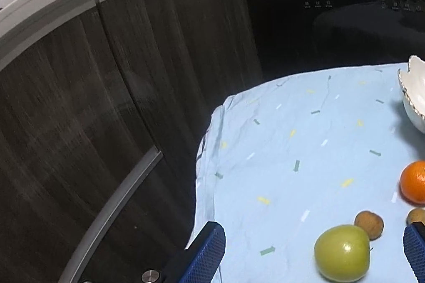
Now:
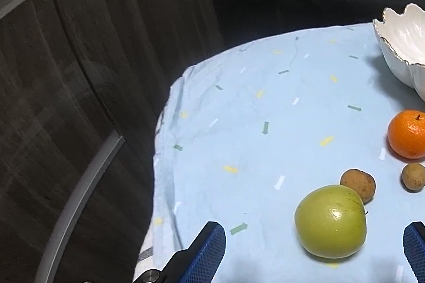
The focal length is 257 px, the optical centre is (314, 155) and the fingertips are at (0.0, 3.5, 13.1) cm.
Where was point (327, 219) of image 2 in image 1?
[339, 250]
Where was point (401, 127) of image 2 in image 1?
[411, 177]
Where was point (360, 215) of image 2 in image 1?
[366, 248]
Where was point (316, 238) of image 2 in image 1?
[329, 264]
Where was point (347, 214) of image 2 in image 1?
[355, 247]
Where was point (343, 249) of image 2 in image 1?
[349, 275]
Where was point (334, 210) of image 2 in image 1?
[345, 243]
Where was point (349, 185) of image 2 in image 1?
[361, 225]
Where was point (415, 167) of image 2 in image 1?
[419, 212]
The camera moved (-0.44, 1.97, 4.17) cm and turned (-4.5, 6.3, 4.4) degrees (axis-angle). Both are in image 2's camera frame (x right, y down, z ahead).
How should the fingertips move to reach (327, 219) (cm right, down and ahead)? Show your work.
Same point in image 1: (339, 250)
Lens distortion: too large to triangulate
Depth by eye ≈ 14.3 cm
Right of the camera = (x - centre x) * depth / focal length = (327 - 314) * 14.3 / 257 = 0.7 cm
Down from the camera = (y - centre y) * depth / focal length = (219 - 155) * 14.3 / 257 = 3.6 cm
Offset = (right, down, depth) - fingertips = (0.7, 3.6, 14.3) - (0.0, 3.5, 13.1) = (0.7, 0.1, 1.2) cm
Between the fingers? maybe
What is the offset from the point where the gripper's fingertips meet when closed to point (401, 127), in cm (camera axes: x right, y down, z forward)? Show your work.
Same point in image 1: (411, 177)
Lens distortion: too large to triangulate
Depth by eye ≈ 20.8 cm
Right of the camera ≈ 7.4 cm
Down from the camera ≈ -2.4 cm
Offset = (right, down, depth) - fingertips = (7.4, -2.4, 20.8) - (0.0, 3.5, 13.1) = (7.4, -5.9, 7.7) cm
Between the fingers? no
